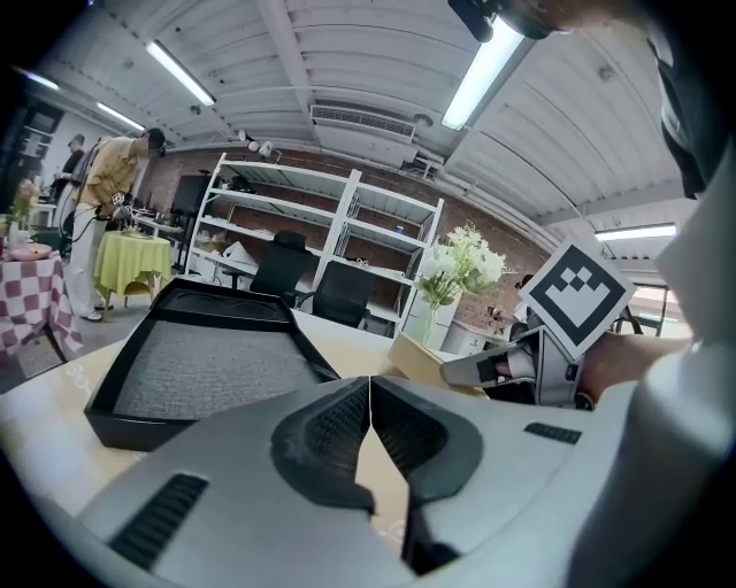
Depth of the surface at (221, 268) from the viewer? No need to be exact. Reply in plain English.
I'd say 2.2 m.
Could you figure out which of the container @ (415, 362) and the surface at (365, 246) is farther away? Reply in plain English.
The surface at (365, 246) is more distant.
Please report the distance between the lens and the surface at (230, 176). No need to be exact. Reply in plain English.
Maybe 1.9 m.
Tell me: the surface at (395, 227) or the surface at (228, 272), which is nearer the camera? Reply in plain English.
Closer: the surface at (228, 272)
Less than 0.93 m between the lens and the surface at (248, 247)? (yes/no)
no
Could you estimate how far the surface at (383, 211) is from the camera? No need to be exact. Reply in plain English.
2.2 m, roughly.
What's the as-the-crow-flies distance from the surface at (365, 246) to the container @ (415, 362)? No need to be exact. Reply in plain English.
2.2 m
